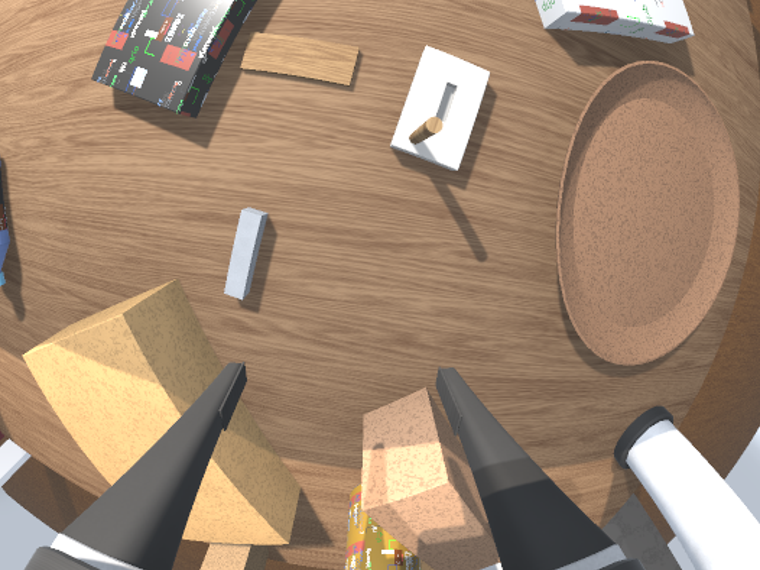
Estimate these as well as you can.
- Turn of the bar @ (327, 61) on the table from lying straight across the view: 15 deg
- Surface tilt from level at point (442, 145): 0 deg
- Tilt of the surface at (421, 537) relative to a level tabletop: 0 deg
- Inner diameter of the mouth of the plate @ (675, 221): 26 centimetres
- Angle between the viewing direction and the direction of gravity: 19 deg
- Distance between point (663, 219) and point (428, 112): 23 centimetres
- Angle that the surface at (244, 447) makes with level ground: 90 deg
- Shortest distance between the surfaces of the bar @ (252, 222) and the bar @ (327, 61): 9 centimetres
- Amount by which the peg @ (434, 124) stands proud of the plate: 6 centimetres
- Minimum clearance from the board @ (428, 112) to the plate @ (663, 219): 7 centimetres
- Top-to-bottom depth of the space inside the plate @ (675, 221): 2 centimetres
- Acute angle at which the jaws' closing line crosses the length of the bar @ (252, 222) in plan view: 74 deg
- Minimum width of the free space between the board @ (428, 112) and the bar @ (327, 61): 4 centimetres
